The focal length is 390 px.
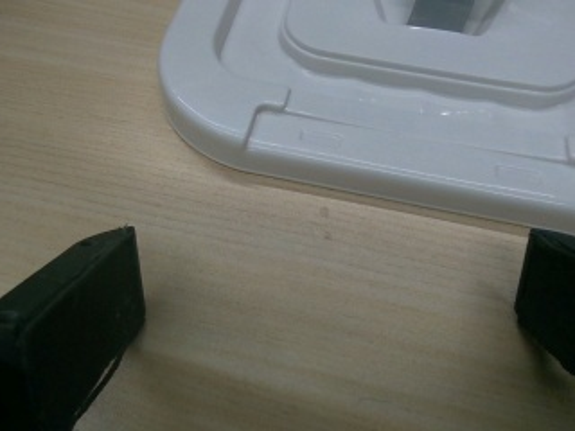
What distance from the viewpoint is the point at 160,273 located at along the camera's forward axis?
10.0 cm

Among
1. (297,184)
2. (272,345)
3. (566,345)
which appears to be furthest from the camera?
(297,184)

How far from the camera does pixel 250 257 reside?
0.102 meters

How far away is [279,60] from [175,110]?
3.8 cm

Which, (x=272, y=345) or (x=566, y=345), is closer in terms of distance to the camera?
(x=566, y=345)

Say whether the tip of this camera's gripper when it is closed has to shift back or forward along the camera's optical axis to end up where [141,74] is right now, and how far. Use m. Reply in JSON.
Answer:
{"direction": "forward", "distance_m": 0.021}

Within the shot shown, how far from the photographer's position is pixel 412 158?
10.3cm

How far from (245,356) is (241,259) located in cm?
2.4

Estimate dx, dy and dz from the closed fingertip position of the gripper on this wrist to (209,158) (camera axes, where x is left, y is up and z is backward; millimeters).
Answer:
(34, 23, -4)

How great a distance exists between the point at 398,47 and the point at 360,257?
0.225 feet

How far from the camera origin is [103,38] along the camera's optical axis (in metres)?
0.142

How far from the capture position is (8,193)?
11.3 centimetres

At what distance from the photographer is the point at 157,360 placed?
91 millimetres

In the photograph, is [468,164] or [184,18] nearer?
[468,164]

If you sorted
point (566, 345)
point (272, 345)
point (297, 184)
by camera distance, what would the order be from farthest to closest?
point (297, 184), point (272, 345), point (566, 345)

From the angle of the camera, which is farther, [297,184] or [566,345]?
[297,184]

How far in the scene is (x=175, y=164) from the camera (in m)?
0.116

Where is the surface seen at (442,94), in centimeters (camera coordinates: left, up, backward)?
(-4.7, 3.7, -11.8)

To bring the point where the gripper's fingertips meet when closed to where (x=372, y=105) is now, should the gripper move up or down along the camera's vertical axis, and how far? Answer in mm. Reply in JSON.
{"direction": "up", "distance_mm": 39}

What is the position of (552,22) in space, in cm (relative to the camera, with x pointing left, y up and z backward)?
(-8.7, 6.4, -12.6)

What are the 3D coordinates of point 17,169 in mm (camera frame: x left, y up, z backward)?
(80, 14, -116)

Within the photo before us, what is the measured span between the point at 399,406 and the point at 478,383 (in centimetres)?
1.9

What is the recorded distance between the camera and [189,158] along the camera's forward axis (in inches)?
4.60

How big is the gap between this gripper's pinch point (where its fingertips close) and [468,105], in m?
0.060

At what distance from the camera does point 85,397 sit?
63mm

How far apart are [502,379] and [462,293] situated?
21 millimetres

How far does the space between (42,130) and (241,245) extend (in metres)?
0.076
